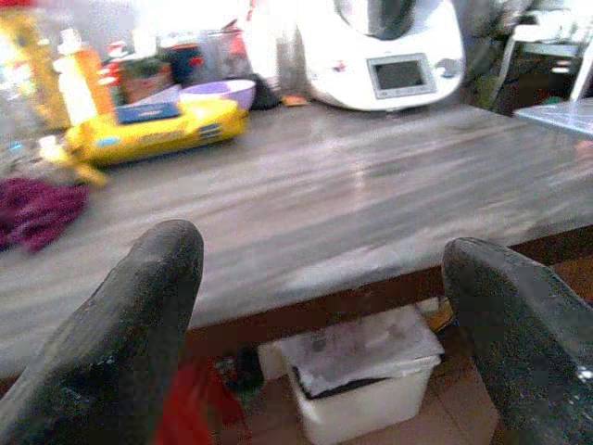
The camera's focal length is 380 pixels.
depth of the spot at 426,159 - 18 inches.
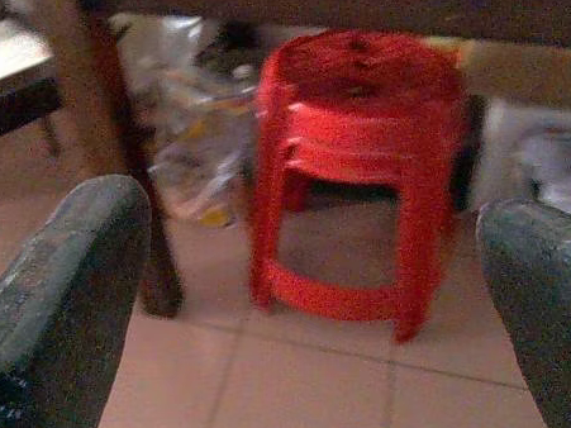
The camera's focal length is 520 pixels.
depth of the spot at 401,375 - 35 inches.
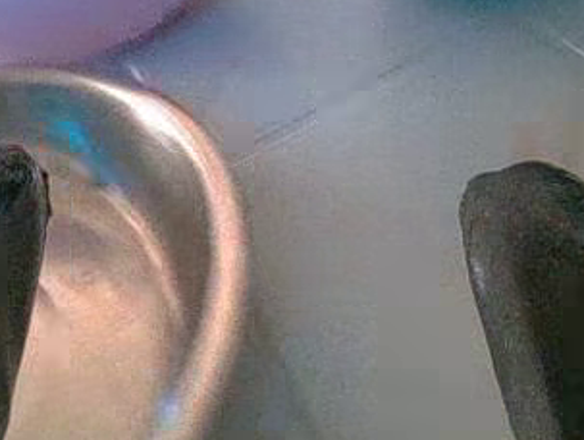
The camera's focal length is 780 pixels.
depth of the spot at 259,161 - 8 inches.
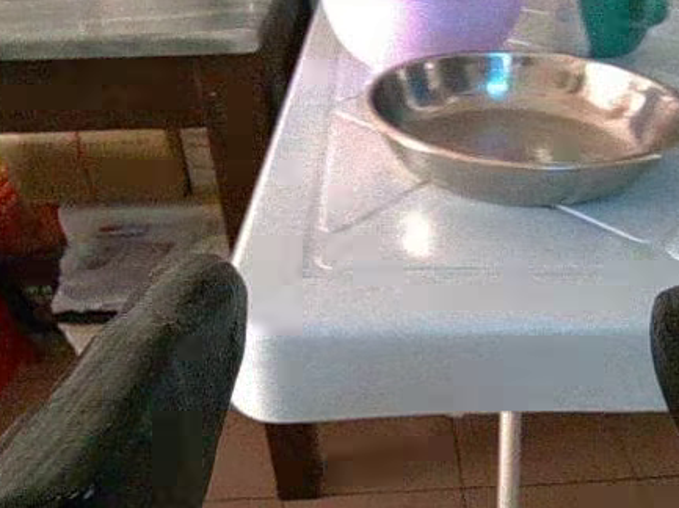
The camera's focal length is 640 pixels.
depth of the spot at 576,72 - 14 inches.
